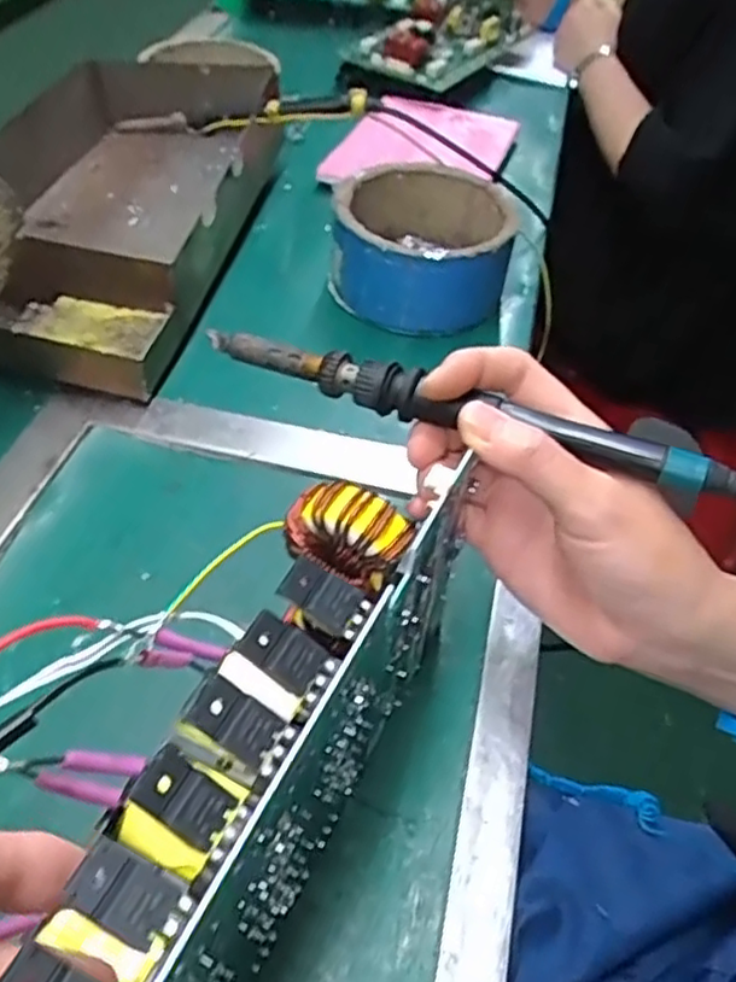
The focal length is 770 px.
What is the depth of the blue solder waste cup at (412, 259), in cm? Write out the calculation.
Edge pixels: (332, 249), (512, 249)
True span ≈ 12.3 cm
Span in the image = 512 - 332 = 180 px
Distance from the camera = focal length × true span / span in the image = 770 × 12.3 / 180 = 52.6 cm
